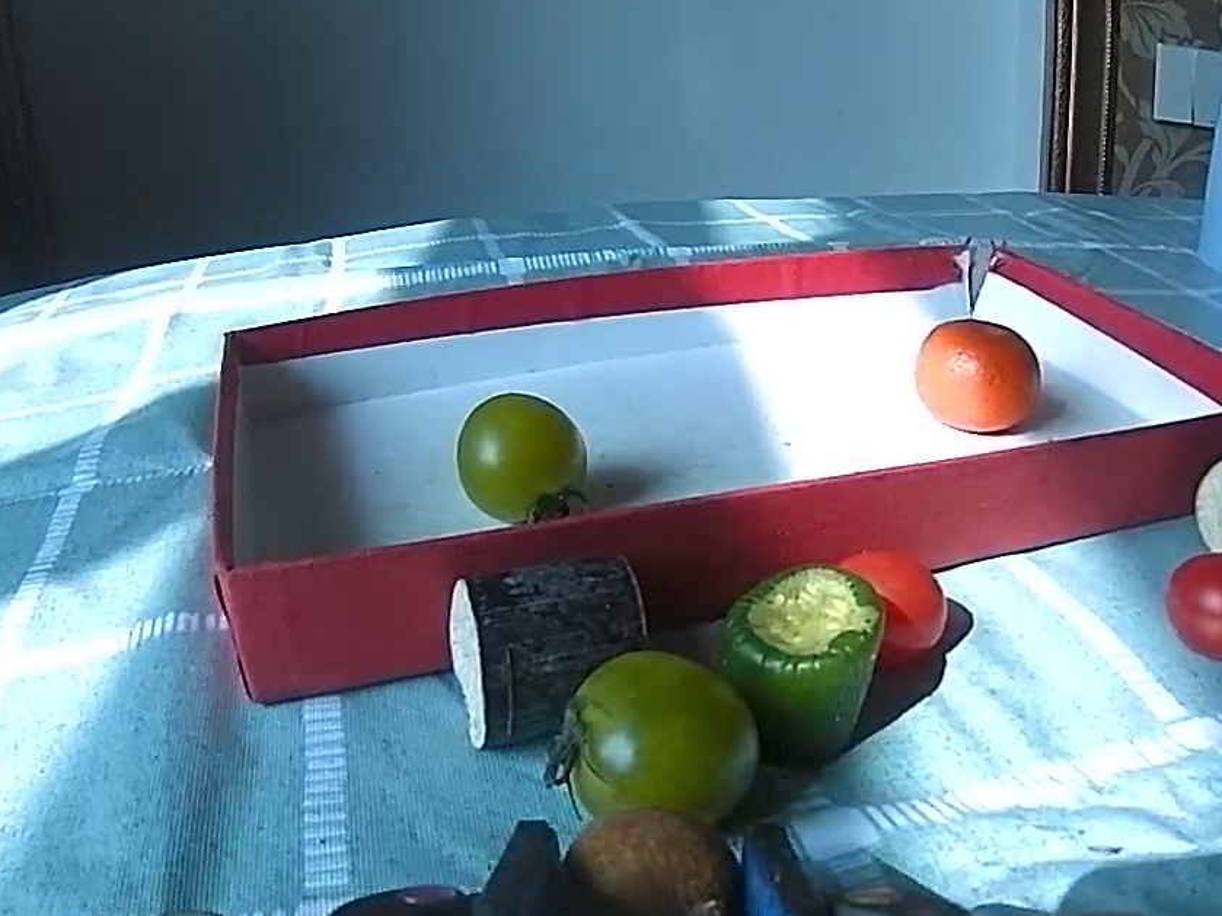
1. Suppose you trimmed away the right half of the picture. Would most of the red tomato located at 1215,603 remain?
No
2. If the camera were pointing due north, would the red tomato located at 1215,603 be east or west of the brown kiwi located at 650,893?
East
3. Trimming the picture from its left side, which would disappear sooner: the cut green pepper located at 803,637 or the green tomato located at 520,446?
The green tomato
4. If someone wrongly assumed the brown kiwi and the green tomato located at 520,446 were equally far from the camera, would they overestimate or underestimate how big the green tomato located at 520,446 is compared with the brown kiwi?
Underestimate
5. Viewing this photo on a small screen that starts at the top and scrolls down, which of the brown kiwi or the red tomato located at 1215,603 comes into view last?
The brown kiwi
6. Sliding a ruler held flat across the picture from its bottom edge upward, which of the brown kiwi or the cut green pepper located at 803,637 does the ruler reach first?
The brown kiwi
